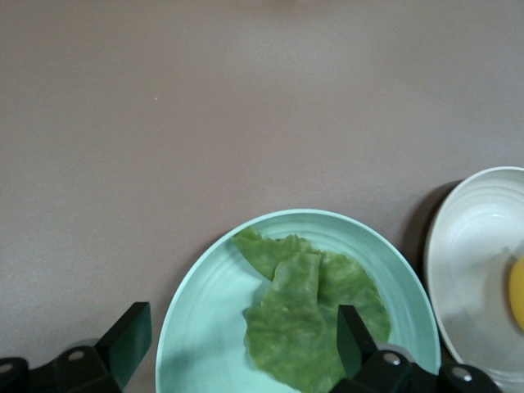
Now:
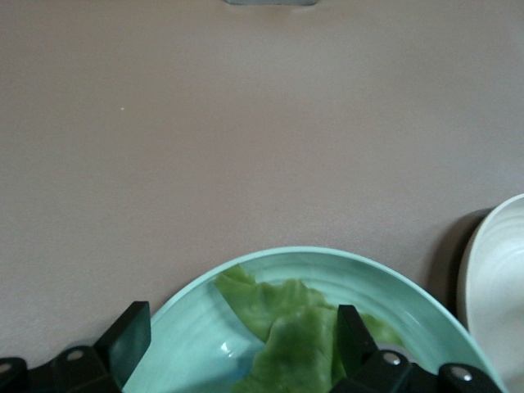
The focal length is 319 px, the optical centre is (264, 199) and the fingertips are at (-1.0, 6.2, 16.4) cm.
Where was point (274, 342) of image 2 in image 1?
[277, 281]
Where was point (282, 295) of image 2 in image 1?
[282, 247]
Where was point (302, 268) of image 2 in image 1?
[299, 223]
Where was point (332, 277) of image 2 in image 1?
[322, 230]
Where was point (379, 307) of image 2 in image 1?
[353, 250]
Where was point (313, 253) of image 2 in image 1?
[310, 214]
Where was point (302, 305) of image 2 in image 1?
[297, 252]
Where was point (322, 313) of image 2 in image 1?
[311, 258]
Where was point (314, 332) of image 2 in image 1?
[306, 271]
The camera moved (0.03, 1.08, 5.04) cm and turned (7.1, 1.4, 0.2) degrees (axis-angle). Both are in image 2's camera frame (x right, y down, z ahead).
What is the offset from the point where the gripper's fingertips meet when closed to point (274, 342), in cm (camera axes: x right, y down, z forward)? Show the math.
Same point in image 1: (277, 281)
Lens distortion: small, but the parallax is too slight for a reliable depth
Estimated depth: about 15.6 cm
Right of the camera = (x - centre x) * depth / focal length = (274 - 264) * 15.6 / 319 = 0.5 cm
Down from the camera = (y - centre y) * depth / focal length = (342 - 199) * 15.6 / 319 = 7.0 cm
From the fingertips = (right, down, depth) - fingertips = (0.5, 7.0, 15.6) - (-1.0, 6.2, 16.4) = (1.5, 0.8, -0.8) cm
Is that point where the fingertips would close? yes
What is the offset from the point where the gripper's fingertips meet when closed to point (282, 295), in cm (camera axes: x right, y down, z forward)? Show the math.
Same point in image 1: (282, 247)
Lens distortion: small
With the camera's turn undone = (282, 247) rotated by (-7.1, -1.4, -0.2) degrees = (275, 288)
Parallax in x = 275 - 282 = -7 px, too small to triangulate
Estimated depth: about 16.3 cm
Right of the camera = (x - centre x) * depth / focal length = (282 - 264) * 16.3 / 319 = 0.9 cm
Down from the camera = (y - centre y) * depth / focal length = (295 - 199) * 16.3 / 319 = 4.9 cm
From the fingertips = (right, down, depth) - fingertips = (0.9, 4.9, 16.3) - (-1.0, 6.2, 16.4) = (1.9, -1.3, -0.1) cm
Is that point where the fingertips would close? maybe
